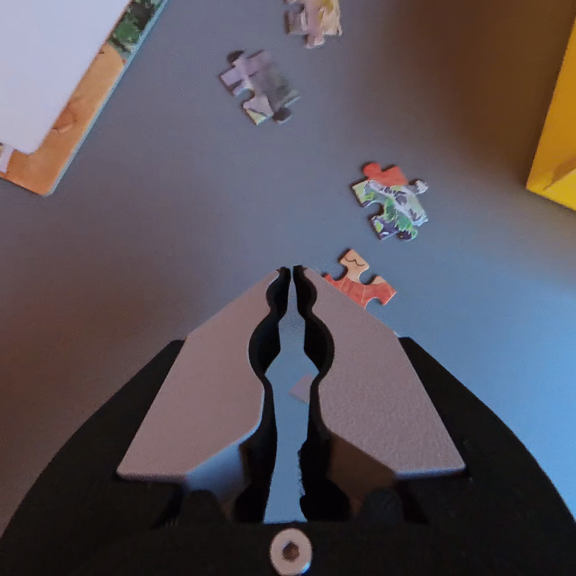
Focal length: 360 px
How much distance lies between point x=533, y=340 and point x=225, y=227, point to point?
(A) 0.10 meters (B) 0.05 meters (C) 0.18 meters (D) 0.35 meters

(C)

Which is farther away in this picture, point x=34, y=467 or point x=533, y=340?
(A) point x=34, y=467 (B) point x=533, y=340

(B)

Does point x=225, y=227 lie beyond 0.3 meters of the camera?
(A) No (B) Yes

(A)

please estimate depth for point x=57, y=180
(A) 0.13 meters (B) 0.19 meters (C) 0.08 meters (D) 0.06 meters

(B)

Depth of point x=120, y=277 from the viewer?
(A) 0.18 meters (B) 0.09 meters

(A)

